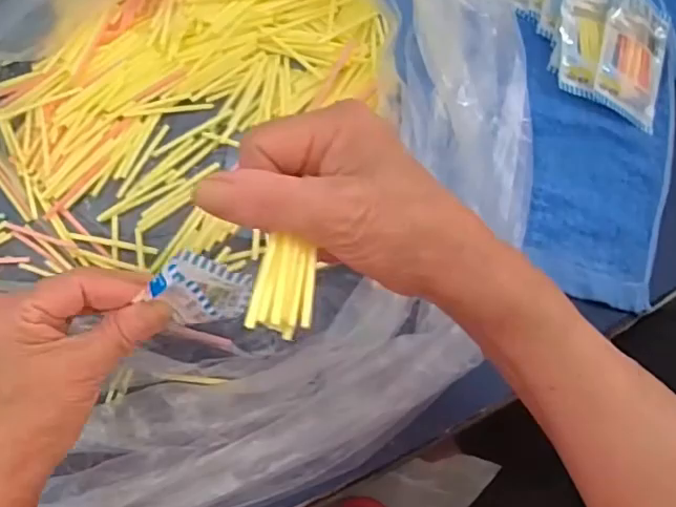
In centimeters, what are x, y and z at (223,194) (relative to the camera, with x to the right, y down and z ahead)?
(-4.3, -2.3, 24.8)

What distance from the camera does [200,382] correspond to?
1.238 ft

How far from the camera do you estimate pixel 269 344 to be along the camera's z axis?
0.397 m

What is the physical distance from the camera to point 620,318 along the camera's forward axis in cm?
43.0

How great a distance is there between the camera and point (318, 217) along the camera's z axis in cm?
25.1

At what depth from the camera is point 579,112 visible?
17.86 inches

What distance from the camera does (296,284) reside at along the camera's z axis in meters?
0.262

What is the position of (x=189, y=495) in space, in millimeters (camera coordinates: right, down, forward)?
(-80, 135, 336)

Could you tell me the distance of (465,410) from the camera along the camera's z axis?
1.288ft

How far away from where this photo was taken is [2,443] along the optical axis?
26.2 cm

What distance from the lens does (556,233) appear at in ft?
1.403

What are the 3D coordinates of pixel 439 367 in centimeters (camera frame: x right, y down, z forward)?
(6.1, 6.4, 37.7)
